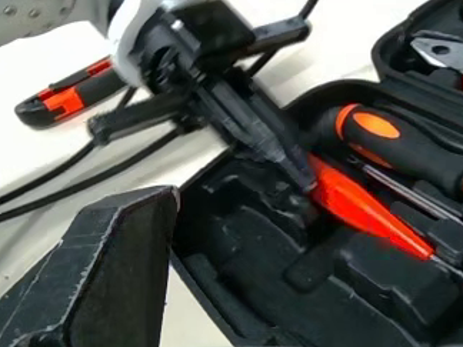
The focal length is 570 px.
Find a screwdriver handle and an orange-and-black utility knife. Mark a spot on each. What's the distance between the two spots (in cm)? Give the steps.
Screwdriver handle: at (386, 140), depth: about 26.5 cm
Orange-and-black utility knife: at (90, 84), depth: about 40.9 cm
Difference in the image plane: about 20.1 cm
Depth difference = 40.9 - 26.5 = 14.4 cm
Distance = sqrt(difference in the image plane^2 + depth difference^2) = sqrt(20.1^2 + 14.4^2) = 24.7 cm
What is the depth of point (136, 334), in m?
0.08
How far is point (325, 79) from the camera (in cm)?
35.6
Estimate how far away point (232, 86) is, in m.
0.27
